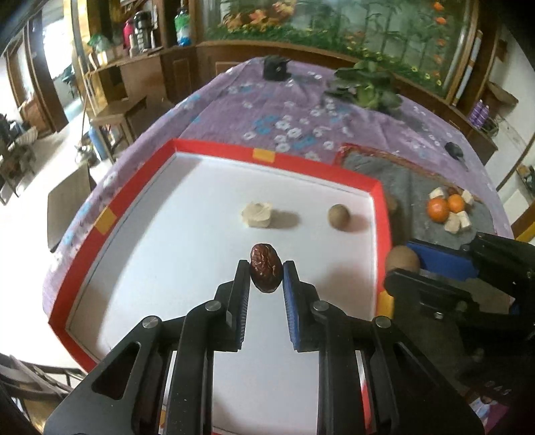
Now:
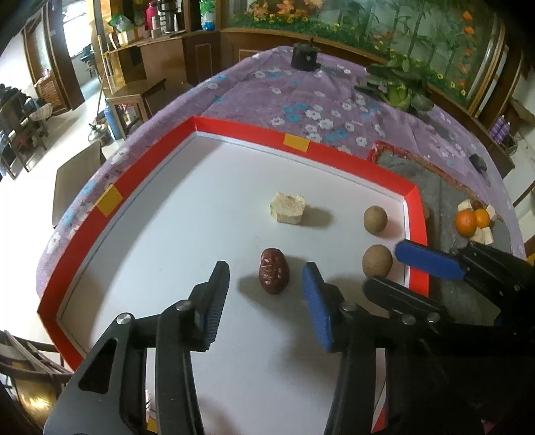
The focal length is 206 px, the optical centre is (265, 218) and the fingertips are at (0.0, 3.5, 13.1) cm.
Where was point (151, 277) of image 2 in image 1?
[147, 285]
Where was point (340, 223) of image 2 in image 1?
[306, 223]
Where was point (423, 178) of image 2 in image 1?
[391, 173]
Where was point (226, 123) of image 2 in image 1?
[202, 143]
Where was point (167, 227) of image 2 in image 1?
[157, 240]
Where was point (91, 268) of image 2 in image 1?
[94, 282]
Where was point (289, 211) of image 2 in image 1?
[258, 216]
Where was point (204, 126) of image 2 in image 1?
[183, 147]
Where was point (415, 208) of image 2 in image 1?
[379, 202]
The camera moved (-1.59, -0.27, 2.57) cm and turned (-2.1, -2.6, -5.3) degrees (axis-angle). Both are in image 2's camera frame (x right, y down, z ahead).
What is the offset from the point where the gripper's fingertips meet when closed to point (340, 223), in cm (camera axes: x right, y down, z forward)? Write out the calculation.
In image 1: (306, 223)
Lens distortion: too large to triangulate
Depth by eye ≈ 16.8 cm
Right of the camera ≈ 6.5 cm
Down from the camera ≈ 0.4 cm
Offset = (right, down, depth) − fingertips = (6.5, 0.4, 16.8) − (0.0, 3.5, 13.1) = (6.5, -3.1, 3.7) cm
If I closed now, would that point be between the fingertips? no
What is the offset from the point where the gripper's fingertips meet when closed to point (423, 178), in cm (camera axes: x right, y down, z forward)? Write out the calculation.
In image 1: (391, 173)
Lens distortion: too large to triangulate
Depth by eye ≈ 22.0 cm
Right of the camera ≈ 22.0 cm
Down from the camera ≈ -5.5 cm
Offset = (right, down, depth) − fingertips = (22.0, -5.5, 22.0) − (0.0, 3.5, 13.1) = (22.0, -9.0, 8.9) cm
If I closed now, would that point be between the fingertips? no
